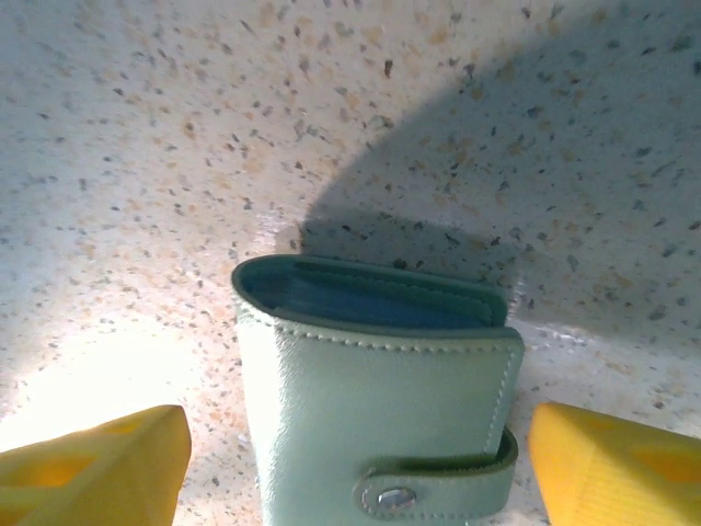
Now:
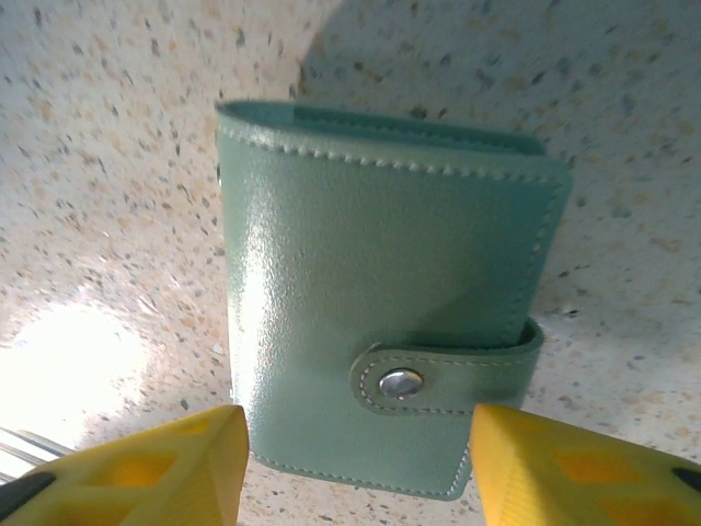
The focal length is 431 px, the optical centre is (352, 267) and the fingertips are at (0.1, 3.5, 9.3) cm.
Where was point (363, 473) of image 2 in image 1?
out of view
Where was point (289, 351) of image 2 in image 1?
[298, 473]
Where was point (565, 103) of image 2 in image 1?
[521, 260]
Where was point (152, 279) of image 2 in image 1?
[183, 382]
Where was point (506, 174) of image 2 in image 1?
[465, 348]
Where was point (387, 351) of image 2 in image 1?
[382, 476]
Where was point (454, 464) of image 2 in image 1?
out of view
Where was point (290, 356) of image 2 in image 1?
[299, 477]
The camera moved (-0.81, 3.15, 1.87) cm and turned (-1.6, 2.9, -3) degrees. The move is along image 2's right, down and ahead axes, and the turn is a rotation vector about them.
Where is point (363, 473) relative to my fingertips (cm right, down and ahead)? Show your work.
Same point in image 1: out of view, so can't triangulate
Depth ~ 12.0 cm
Right of the camera = (x - centre x) * depth / focal length = (363 - 352) * 12.0 / 431 = 0.3 cm
Down from the camera = (y - centre y) * depth / focal length = (473 - 267) * 12.0 / 431 = 5.7 cm
Offset = (right, down, depth) - fingertips = (0.3, 5.7, 12.0) - (0.1, 3.5, 9.3) = (0.2, 2.2, 2.7) cm
If I closed now, would that point be between the fingertips? no
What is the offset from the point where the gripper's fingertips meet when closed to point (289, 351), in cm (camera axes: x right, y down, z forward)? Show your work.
Same point in image 1: (298, 473)
Lens distortion: small
Without the rotation = (298, 473) rotated by (1.6, -2.9, 3) degrees = (266, 456)
Shift in y = 456 - 351 = 105 px
Pixels from centre = 456 - 267 = 189 px
Depth = (focal length * move down - pixels from centre * move ahead) / shift = (431 * 3.15 - 189 * 1.87) / 105 = (1357.65 - 353.43) / 105 = 1004.22 / 105 = 9.6 cm
Right of the camera = (x - centre x) * depth / focal length = (289 - 352) * 9.6 / 431 = -1.4 cm
Down from the camera = (y - centre y) * depth / focal length = (351 - 267) * 9.6 / 431 = 1.9 cm
Offset = (right, down, depth) - fingertips = (-1.4, 1.9, 9.6) - (0.1, 3.5, 9.3) = (-1.5, -1.6, 0.3) cm
If I closed now, would that point be between the fingertips? maybe
